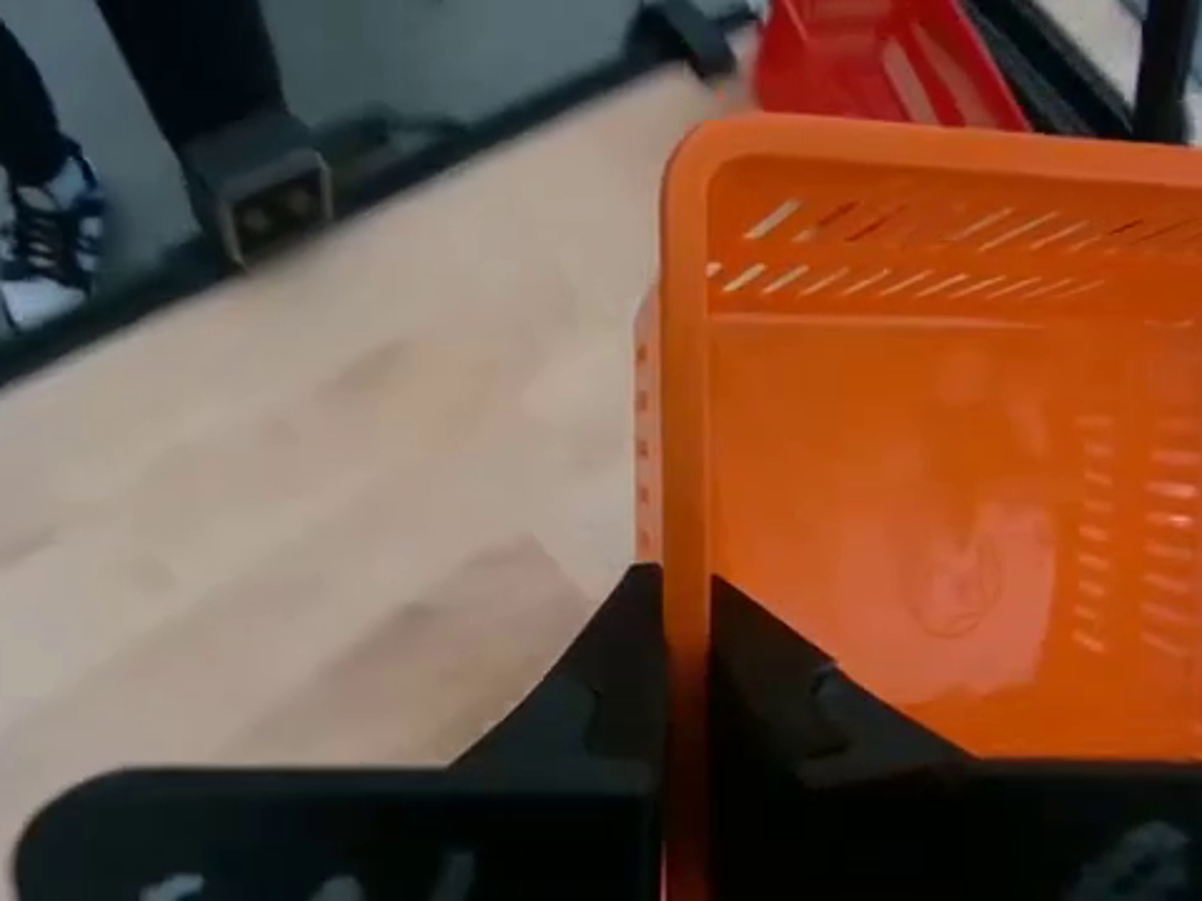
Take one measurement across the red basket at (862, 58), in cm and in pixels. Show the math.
Actual span ≈ 12.6 cm
Edge pixels: (759, 48), (991, 66)
Span in pixels = √((991 - 759)² + (66 - 48)²) = 233 px
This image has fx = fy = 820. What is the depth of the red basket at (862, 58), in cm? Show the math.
Distance from the camera = focal length · actual span / span in pixels = 820 · 12.6 / 233 = 44.3 cm
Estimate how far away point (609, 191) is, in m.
0.399
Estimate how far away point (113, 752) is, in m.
0.264
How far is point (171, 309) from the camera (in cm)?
31.6
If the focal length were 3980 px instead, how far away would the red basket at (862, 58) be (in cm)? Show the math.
Distance from the camera = focal length · actual span / span in pixels = 3980 · 12.6 / 233 = 215.2 cm
